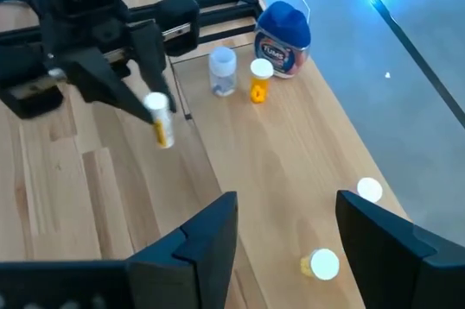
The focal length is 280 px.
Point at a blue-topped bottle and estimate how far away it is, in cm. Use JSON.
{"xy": [283, 33], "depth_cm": 33.3}
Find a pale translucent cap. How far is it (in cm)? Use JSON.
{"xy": [325, 261], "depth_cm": 25.1}
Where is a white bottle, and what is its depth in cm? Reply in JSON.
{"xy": [156, 101], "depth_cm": 23.3}
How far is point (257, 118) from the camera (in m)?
0.373
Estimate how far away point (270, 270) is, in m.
0.300
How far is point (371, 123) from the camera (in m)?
1.592
